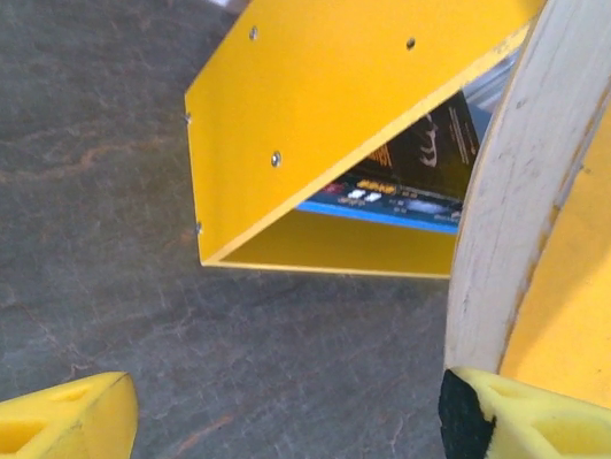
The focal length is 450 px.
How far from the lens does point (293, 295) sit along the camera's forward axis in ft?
1.585

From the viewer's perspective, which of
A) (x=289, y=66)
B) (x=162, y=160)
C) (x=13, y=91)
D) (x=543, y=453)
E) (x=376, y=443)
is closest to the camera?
(x=543, y=453)

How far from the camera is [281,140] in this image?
1.119ft

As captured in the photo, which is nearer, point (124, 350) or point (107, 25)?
point (124, 350)

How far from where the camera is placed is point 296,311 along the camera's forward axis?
1.564ft

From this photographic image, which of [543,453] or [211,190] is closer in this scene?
[543,453]

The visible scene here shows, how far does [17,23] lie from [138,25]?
0.127m

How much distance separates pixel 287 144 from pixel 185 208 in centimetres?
15.3

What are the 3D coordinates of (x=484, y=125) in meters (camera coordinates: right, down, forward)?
(0.237, -0.137, 0.609)

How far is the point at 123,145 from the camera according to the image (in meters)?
0.422

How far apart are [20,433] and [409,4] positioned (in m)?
0.266

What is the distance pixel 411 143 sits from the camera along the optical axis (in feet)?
1.252

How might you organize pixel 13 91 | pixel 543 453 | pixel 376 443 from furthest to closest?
1. pixel 376 443
2. pixel 13 91
3. pixel 543 453

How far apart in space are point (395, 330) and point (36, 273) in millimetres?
401

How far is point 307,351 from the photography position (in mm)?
465

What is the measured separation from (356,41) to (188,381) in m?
0.292

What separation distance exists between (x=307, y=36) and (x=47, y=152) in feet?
0.782

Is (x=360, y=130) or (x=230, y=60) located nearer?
(x=360, y=130)

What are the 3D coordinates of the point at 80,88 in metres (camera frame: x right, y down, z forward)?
(-0.214, -0.135, 0.417)

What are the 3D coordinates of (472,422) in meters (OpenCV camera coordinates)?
(0.029, 0.033, 0.079)

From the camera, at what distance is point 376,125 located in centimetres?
26.8

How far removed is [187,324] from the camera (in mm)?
394

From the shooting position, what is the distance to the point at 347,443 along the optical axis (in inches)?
17.80
